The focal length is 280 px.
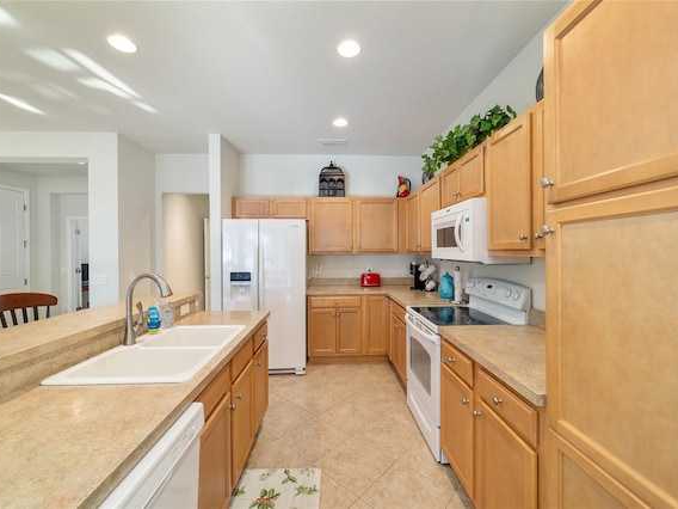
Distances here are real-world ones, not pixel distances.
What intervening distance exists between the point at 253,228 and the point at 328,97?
5.10ft

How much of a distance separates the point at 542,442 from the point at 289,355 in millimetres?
2593

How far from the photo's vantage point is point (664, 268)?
0.58m

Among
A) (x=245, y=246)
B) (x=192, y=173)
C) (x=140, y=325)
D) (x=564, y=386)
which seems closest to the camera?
(x=564, y=386)

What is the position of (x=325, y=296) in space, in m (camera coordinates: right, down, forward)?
(-0.16, 0.51, 3.34)

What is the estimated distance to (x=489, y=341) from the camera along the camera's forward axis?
4.74 feet

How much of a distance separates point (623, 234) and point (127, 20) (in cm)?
250

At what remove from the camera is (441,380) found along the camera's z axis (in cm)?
173

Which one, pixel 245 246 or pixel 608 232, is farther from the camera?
pixel 245 246

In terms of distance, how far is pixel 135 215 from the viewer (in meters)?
3.53

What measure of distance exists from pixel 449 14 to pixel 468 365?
1.90 meters

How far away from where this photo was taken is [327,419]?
90.1 inches

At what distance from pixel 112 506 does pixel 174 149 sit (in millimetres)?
4044

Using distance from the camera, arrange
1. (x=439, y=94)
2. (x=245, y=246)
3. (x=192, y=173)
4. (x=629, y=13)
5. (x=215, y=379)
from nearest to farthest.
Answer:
1. (x=629, y=13)
2. (x=215, y=379)
3. (x=439, y=94)
4. (x=245, y=246)
5. (x=192, y=173)

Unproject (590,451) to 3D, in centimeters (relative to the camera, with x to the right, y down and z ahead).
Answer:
(67, 52, 73)

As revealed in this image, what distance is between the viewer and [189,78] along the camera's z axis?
2184mm

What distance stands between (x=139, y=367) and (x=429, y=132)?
325 cm

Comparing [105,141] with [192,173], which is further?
[192,173]

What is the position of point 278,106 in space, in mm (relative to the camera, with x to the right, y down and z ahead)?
(-548, -1348, 2580)

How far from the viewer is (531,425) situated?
98 centimetres

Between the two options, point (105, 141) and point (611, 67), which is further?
point (105, 141)

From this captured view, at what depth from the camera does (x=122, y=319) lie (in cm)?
145

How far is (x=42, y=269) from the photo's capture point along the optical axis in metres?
4.64
